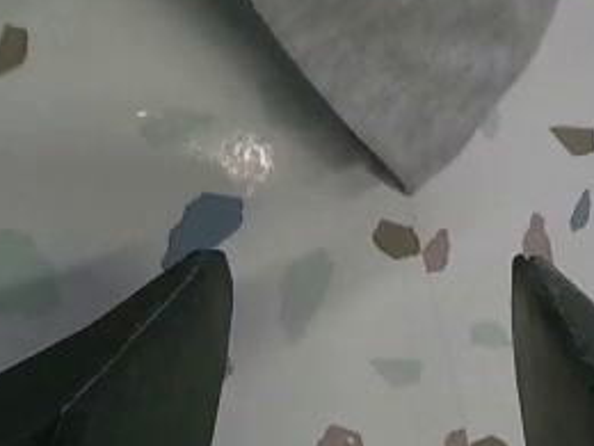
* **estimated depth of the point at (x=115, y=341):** 0.108 m
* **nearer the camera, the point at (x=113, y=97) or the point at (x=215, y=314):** The point at (x=215, y=314)
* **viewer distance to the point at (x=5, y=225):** 0.163 m
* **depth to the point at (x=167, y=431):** 0.116 m
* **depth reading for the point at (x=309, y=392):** 0.201 m
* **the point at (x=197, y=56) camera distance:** 0.174 m
